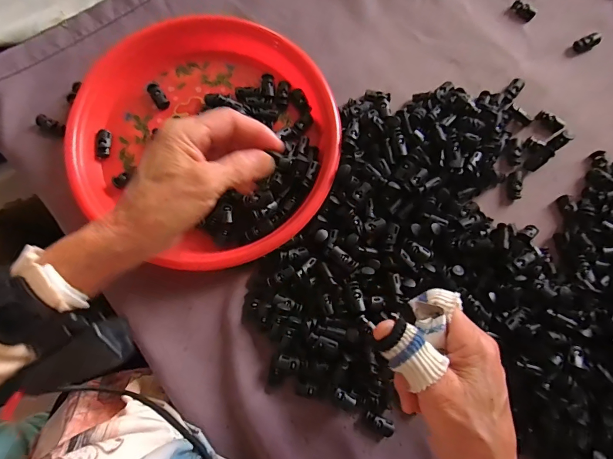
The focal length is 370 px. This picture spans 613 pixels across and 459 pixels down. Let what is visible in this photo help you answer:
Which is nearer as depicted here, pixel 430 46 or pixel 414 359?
pixel 414 359

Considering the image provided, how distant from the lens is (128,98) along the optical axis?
39.0 centimetres

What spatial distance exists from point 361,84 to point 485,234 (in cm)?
20.2

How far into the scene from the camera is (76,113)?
35.8 cm

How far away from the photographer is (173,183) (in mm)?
230

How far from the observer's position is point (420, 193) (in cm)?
35.2

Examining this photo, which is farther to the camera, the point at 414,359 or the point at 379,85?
the point at 379,85

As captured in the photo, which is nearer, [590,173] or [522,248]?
[522,248]

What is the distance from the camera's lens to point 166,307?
0.351 meters

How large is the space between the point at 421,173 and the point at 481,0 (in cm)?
23.9

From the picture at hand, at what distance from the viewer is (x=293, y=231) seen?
1.126ft

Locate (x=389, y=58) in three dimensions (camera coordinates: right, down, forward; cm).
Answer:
(9.1, -18.8, 41.5)

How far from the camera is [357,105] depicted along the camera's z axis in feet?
1.257

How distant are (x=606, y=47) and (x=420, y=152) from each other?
273 mm

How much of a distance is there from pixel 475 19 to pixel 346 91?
0.561ft

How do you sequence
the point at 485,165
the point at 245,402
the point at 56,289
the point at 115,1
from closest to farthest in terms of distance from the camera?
the point at 56,289, the point at 245,402, the point at 485,165, the point at 115,1

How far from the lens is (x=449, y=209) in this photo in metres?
0.361

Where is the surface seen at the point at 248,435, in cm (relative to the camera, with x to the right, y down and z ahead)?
(-5.1, 18.3, 32.7)

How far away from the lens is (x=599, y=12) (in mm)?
446

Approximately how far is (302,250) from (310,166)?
82 millimetres

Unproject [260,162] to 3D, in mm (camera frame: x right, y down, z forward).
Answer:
(-32, -48, 265)

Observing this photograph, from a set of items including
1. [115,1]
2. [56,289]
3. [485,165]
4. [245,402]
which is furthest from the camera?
[115,1]

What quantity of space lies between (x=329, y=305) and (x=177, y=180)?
177 millimetres
